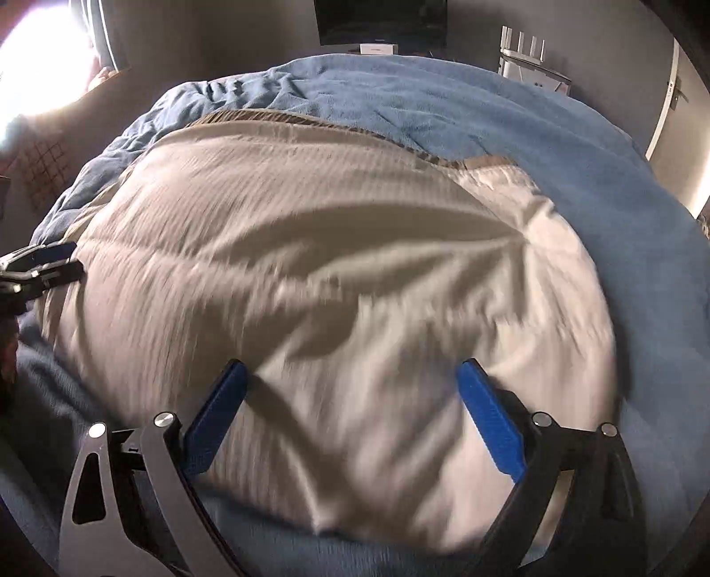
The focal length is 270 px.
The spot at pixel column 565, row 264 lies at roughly 13.7 centimetres from the camera.
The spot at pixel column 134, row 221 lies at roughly 13.8 centimetres from the camera.
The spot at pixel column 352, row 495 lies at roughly 8.9 centimetres from the camera.
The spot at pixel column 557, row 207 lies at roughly 26.2 centimetres from the camera.
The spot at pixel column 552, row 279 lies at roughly 13.1 centimetres from the camera.
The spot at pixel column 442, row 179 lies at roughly 18.0 centimetres from the camera.
